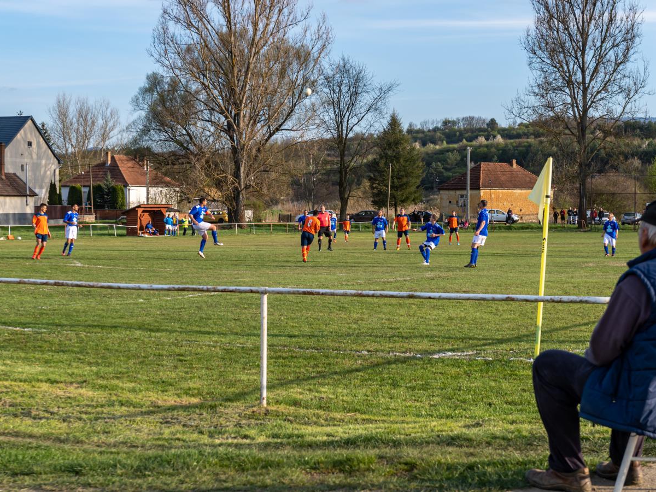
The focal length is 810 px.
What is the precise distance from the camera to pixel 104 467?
15.2 feet

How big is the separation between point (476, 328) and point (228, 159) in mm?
46979

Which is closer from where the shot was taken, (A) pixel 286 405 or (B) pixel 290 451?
(B) pixel 290 451

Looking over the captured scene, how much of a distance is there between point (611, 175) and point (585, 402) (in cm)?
7279

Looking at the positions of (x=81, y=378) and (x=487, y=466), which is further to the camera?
(x=81, y=378)

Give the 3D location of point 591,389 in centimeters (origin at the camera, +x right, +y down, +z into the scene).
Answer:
(119, 65, 369)

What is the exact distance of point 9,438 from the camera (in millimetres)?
5589

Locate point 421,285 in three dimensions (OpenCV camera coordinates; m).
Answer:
(2.00, 0.85, 17.45)

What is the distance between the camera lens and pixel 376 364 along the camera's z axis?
865cm

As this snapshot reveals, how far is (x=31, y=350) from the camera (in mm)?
9419

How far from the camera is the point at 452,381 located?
7901mm

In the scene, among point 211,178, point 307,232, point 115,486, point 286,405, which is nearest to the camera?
point 115,486

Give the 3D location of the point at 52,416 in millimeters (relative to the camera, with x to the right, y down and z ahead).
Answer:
(-2208, 1363, 6523)

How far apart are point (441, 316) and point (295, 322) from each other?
7.22 ft

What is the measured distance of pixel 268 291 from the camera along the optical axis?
21.0ft

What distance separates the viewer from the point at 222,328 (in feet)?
36.0

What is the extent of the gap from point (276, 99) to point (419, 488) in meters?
53.0

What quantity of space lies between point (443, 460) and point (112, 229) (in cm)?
5017

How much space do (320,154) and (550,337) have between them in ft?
200

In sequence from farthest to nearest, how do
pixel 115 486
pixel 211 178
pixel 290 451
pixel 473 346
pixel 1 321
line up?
pixel 211 178
pixel 1 321
pixel 473 346
pixel 290 451
pixel 115 486

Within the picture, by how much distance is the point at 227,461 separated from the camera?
4739mm

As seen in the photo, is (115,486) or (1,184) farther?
(1,184)

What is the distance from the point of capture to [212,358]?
8963mm
